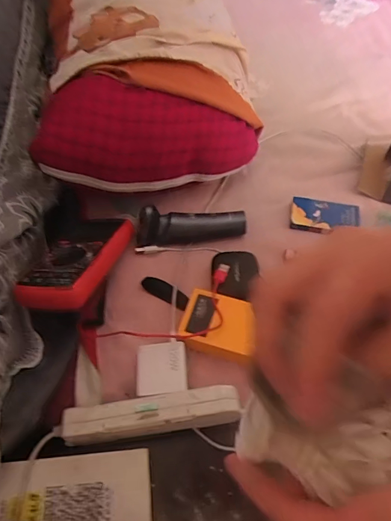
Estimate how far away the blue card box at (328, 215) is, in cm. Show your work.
Edges: (289, 212), (360, 223)
Actual size ≈ 10.8 cm
Size in the image = √((360 − 289)² + (223 − 212)²) = 72 px
Focal length ≈ 410 px
Distance = focal length × actual size ÷ size in the image = 410 × 10.8 ÷ 72 = 61.5 cm
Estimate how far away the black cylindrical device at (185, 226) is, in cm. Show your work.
Edges: (137, 226), (247, 226)
Actual size ≈ 15.9 cm
Size in the image = 247 − 137 = 110 px
Distance = focal length × actual size ÷ size in the image = 410 × 15.9 ÷ 110 = 59.3 cm
